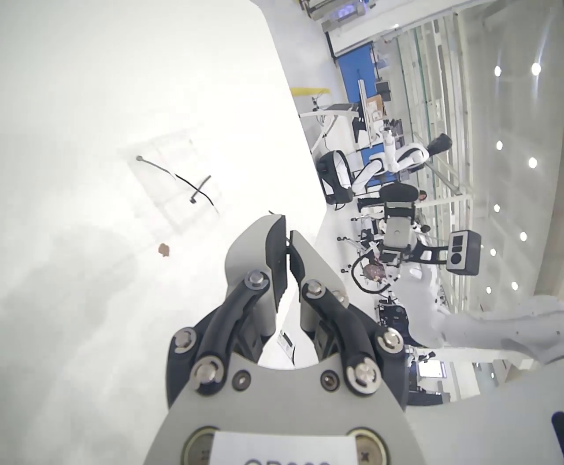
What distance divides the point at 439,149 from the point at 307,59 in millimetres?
2506

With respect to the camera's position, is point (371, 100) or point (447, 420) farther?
point (371, 100)

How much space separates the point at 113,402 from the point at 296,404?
19.8 centimetres

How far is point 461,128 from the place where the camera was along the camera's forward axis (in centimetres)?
464.3

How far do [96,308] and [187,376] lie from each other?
15.6cm

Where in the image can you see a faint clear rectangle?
(153, 175)

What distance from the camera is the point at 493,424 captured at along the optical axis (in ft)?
0.920

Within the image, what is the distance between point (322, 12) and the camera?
380.9 centimetres

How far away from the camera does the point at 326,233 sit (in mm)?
2755

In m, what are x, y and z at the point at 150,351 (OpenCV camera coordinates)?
(-0.126, 0.111, 0.188)

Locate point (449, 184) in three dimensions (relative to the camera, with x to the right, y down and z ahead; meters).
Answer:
(4.185, -1.228, 5.228)

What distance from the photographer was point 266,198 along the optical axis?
40.6 cm

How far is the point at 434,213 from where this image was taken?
560.8 cm

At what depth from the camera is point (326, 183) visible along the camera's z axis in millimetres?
2783

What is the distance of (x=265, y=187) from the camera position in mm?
409

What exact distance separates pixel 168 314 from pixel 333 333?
19.8cm

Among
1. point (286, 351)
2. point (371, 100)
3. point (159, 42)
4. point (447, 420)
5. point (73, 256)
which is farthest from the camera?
point (371, 100)

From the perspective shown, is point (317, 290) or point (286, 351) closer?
point (317, 290)
